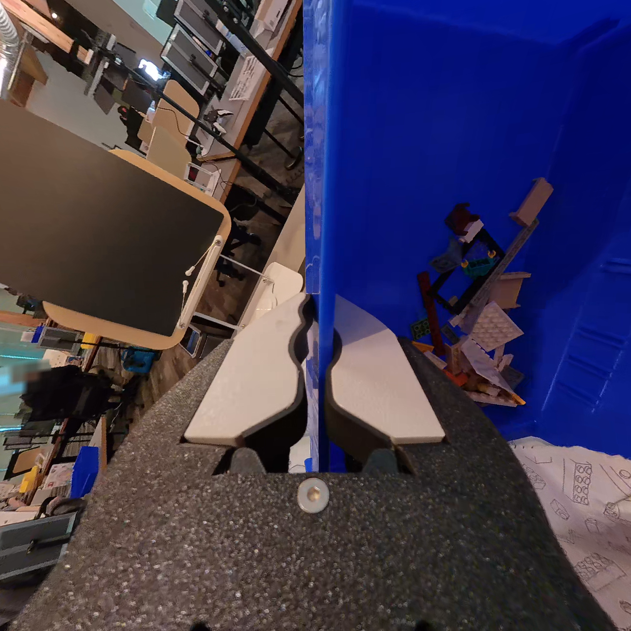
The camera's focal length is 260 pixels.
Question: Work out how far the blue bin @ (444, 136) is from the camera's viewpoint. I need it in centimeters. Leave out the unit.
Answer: 17.1

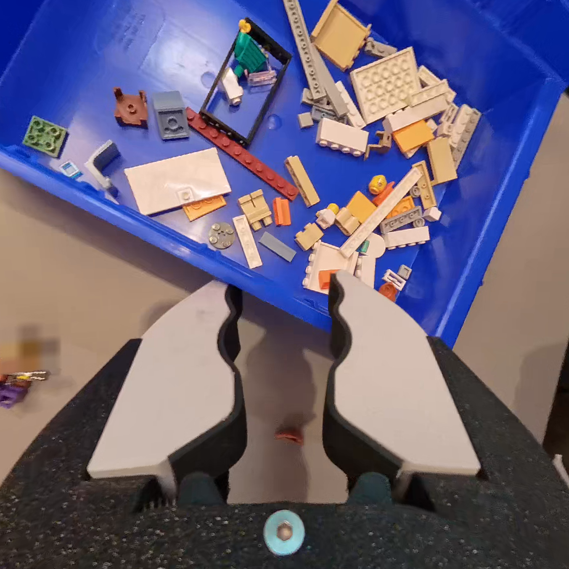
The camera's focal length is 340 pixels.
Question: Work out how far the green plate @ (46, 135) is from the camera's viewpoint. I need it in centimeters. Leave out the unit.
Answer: 18.2

